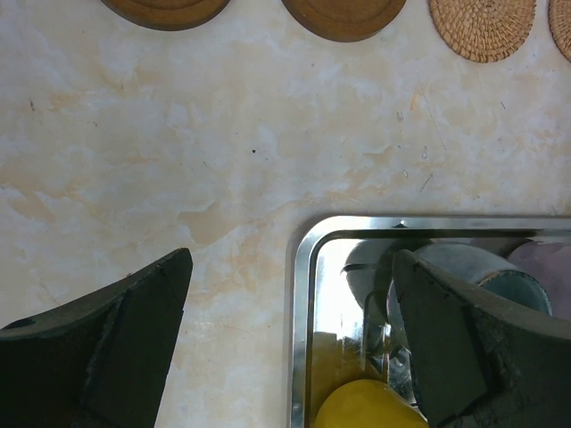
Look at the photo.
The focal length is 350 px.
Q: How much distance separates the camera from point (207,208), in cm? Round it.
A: 25 centimetres
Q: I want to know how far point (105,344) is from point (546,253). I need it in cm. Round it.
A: 33 centimetres
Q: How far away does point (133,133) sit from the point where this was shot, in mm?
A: 237 millimetres
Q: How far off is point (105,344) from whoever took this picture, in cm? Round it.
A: 8 centimetres
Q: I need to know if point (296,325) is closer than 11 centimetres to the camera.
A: no
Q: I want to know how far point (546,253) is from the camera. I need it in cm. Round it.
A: 29 centimetres
